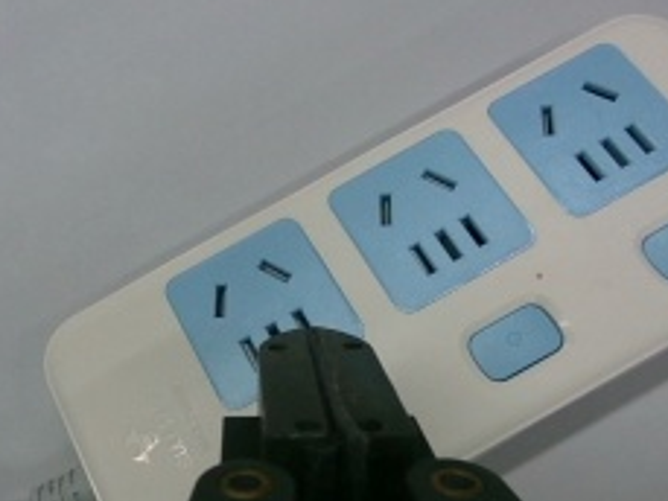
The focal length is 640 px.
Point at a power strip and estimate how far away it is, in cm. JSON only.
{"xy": [602, 202], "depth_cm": 13.4}
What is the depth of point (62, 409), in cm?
14.0
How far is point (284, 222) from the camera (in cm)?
14.4
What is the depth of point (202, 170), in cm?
18.6
